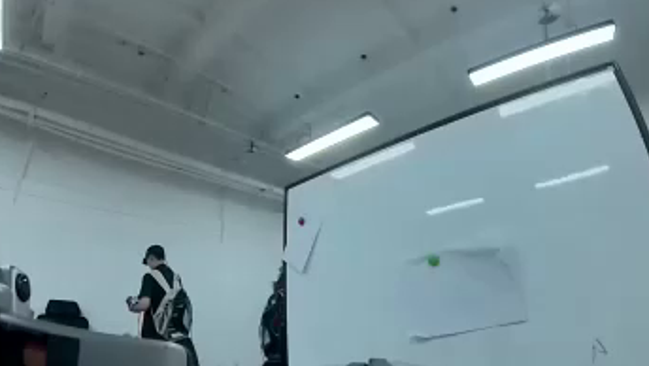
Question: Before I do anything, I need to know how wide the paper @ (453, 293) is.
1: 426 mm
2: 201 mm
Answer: 2

